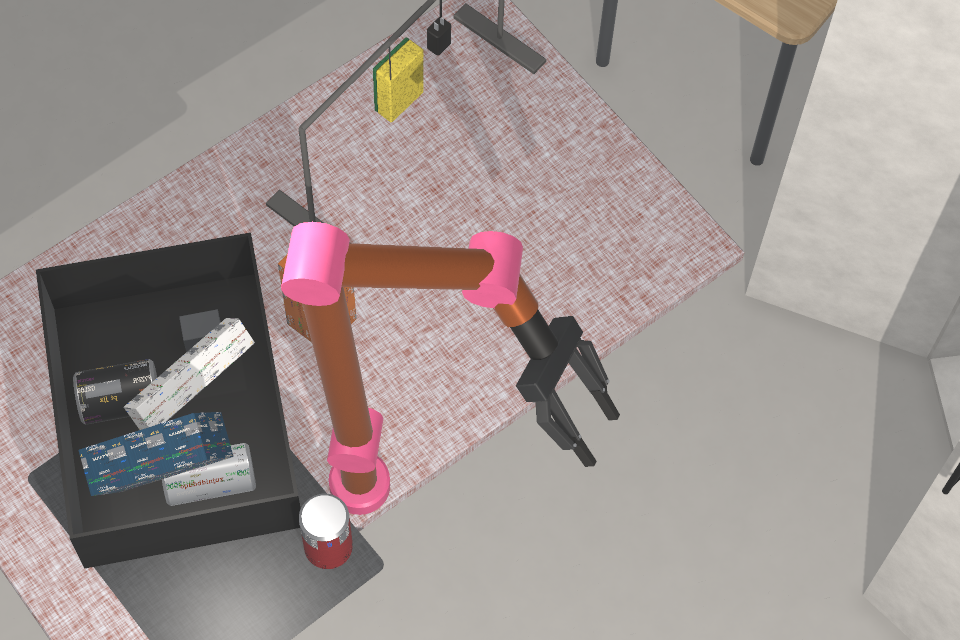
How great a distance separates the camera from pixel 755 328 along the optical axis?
381.4 cm

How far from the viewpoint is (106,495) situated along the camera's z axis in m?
2.73

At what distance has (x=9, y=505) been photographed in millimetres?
2721

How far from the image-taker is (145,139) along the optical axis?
3.97 metres

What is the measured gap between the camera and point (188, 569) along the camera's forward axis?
2685 millimetres

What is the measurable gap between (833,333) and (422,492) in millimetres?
851

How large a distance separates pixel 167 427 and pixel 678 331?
58.02 inches

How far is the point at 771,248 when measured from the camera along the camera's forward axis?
3652mm

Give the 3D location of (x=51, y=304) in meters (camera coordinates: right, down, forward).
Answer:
(-0.608, -0.022, 2.821)

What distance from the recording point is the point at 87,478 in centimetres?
259.0

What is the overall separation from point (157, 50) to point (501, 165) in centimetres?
133.3

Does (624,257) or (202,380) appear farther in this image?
(624,257)

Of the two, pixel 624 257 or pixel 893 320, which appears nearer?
pixel 624 257

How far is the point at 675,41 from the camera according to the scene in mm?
4097

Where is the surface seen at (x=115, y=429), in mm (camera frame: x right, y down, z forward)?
(-508, 153, 2769)

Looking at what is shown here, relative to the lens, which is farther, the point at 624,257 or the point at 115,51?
the point at 115,51

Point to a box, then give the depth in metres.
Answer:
(155, 453), 2.569 metres

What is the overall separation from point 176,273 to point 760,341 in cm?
137.9
